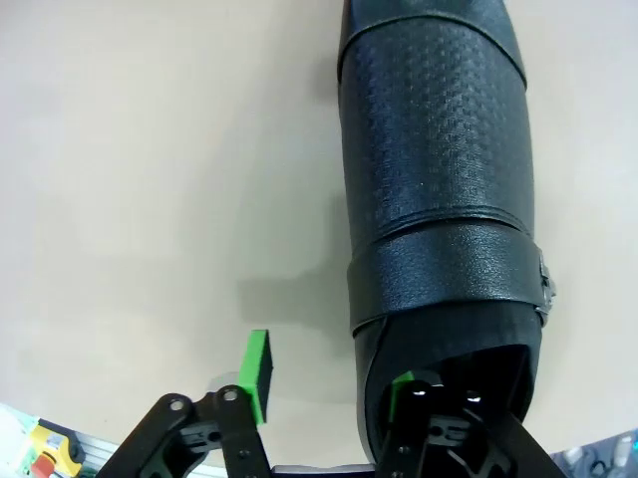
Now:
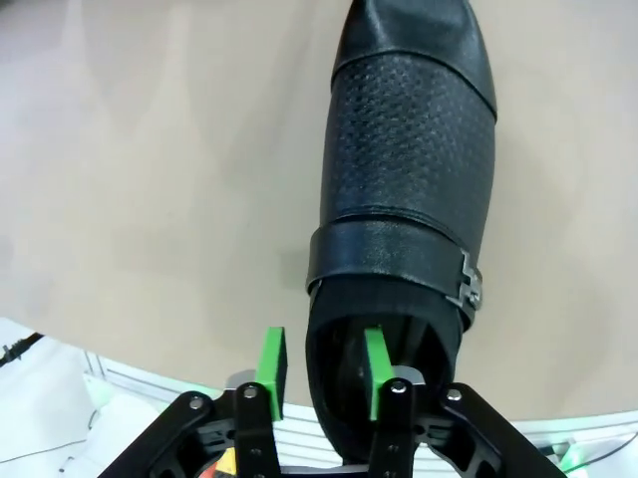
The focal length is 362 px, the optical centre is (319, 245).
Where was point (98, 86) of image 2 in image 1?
out of view
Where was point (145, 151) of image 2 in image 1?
out of view
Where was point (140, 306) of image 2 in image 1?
out of view
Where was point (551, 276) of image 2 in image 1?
[150, 334]
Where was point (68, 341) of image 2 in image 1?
out of view
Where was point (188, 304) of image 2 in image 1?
out of view
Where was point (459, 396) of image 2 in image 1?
on the gripper
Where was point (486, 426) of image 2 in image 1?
on the gripper
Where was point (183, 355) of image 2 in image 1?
out of view
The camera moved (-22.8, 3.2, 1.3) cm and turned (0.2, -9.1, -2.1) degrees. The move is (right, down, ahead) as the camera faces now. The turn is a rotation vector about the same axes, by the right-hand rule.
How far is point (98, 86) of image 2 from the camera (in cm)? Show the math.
Match in image 1: out of view, so can't triangulate
Depth ≈ 21.4 cm
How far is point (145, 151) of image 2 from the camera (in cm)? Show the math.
Match in image 1: out of view, so can't triangulate
Depth ≈ 22.6 cm
